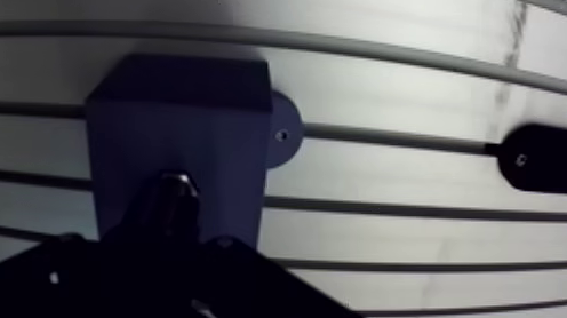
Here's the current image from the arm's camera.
<question>How far from the camera would you say the spot at (548,60) is? Answer in a sentence.</question>
<answer>In this image, the depth of the spot at (548,60) is roughly 23.1 cm.</answer>
<question>Compare the depth of the spot at (24,5) and the spot at (159,144). Which is farther? Answer in a sentence.</question>
<answer>Measured from the camera, the farther of the spot at (24,5) and the spot at (159,144) is the spot at (24,5).</answer>
<question>Is the gap between the camera and the spot at (454,175) smaller than 10 cm?</question>
<answer>No</answer>
<question>how far apart the spot at (548,60) and the spot at (24,5)
Answer in a sentence.</question>
<answer>The segment joining the spot at (548,60) and the spot at (24,5) has a length of 30.8 cm.</answer>
<question>Tell me the distance from the viewpoint to the spot at (405,279). Answer in a sentence.</question>
<answer>The distance from the camera to the spot at (405,279) is 31.0 cm.</answer>
